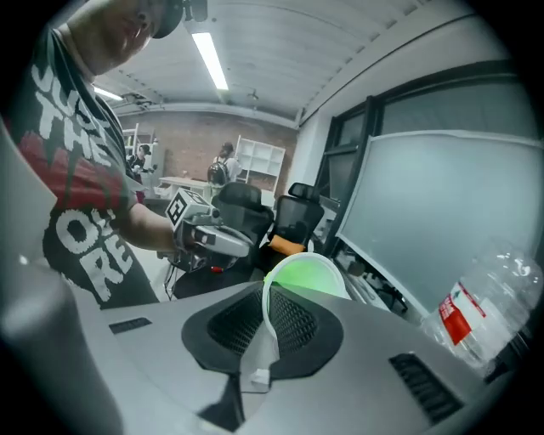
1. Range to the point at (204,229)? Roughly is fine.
around 0.2 m
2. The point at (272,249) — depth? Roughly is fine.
around 1.4 m
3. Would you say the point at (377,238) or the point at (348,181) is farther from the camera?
the point at (348,181)
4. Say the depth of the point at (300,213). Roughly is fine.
around 1.4 m
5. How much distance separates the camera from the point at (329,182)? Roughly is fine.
around 2.1 m
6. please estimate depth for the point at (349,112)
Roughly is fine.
around 1.5 m
